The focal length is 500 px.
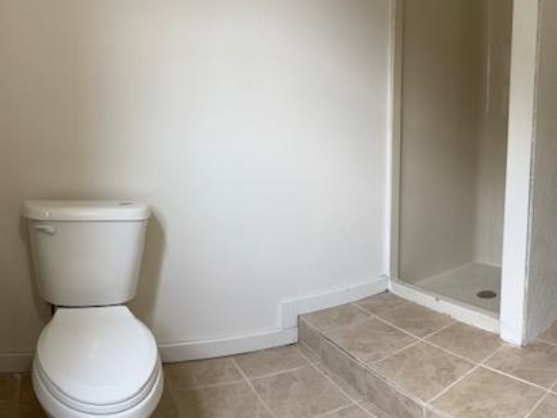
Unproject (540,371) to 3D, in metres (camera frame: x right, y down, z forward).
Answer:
(0.97, 0.60, 1.74)

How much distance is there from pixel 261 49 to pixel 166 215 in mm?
817

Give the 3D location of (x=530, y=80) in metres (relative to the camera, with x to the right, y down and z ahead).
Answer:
(0.95, -0.48, 1.81)

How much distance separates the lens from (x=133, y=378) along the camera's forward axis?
134cm

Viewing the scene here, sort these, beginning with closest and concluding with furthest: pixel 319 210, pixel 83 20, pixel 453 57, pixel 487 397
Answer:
pixel 487 397 < pixel 83 20 < pixel 319 210 < pixel 453 57

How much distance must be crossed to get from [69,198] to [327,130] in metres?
1.15

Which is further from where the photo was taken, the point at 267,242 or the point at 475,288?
the point at 475,288

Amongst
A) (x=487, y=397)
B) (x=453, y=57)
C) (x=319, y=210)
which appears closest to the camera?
(x=487, y=397)

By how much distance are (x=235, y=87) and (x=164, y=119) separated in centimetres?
33

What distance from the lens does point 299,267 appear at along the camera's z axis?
2.39 meters

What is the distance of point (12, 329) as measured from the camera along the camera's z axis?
211cm

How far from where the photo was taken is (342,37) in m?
2.37

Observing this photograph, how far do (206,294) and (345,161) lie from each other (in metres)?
0.92

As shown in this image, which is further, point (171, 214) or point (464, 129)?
point (464, 129)

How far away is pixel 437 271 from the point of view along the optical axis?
2989mm

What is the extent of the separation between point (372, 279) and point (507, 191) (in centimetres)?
92

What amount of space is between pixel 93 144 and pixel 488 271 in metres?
2.41

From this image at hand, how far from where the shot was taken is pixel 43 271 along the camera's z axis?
1.82 m

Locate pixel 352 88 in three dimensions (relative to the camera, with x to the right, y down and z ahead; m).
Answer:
(0.36, -0.59, 2.43)

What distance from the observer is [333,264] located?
247 centimetres

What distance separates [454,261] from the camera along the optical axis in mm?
3096

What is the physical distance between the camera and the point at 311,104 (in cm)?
233

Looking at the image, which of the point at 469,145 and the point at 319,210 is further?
the point at 469,145
